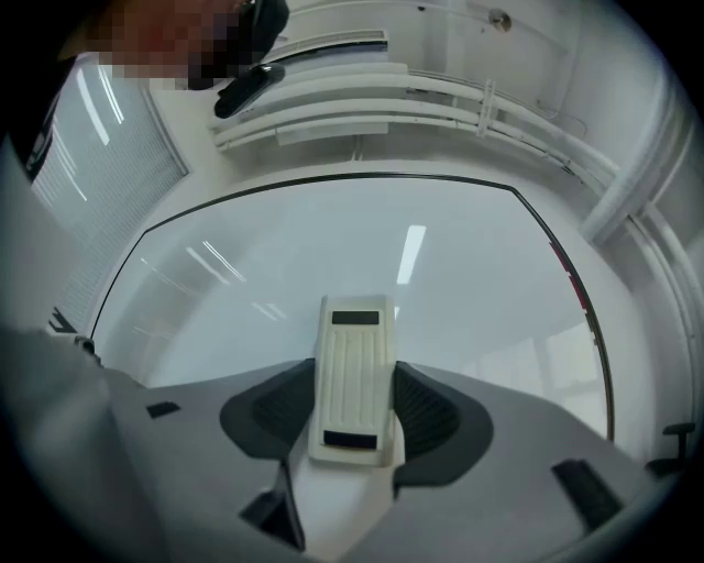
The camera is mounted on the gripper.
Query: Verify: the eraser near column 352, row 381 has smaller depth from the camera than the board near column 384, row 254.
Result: yes
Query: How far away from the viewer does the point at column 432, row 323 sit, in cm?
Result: approx. 14.0 cm
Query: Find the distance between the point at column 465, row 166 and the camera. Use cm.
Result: approx. 99.7 cm
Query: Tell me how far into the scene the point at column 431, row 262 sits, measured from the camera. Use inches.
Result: approx. 6.9 in
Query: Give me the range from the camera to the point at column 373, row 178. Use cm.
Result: approx. 28.4 cm
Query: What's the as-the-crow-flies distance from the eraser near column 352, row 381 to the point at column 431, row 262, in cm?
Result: approx. 14.5 cm
